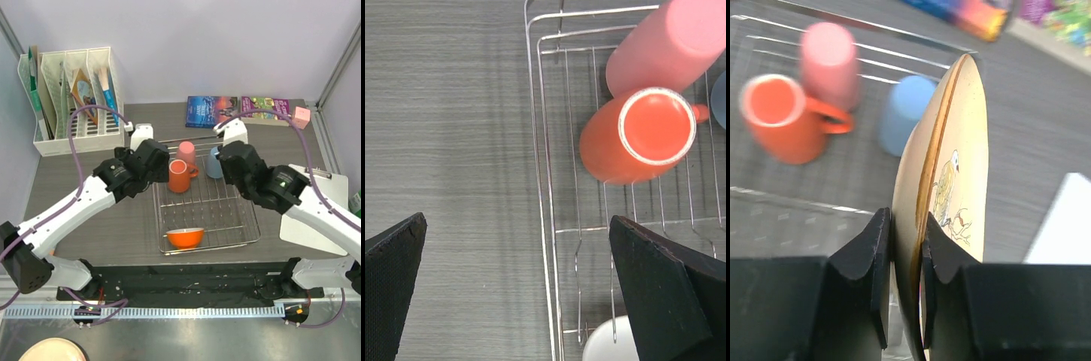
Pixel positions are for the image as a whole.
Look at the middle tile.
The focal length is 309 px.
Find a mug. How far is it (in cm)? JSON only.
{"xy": [640, 136], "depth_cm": 22.1}
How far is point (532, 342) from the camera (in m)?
0.351
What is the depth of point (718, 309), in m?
0.071
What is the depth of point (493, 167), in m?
0.352
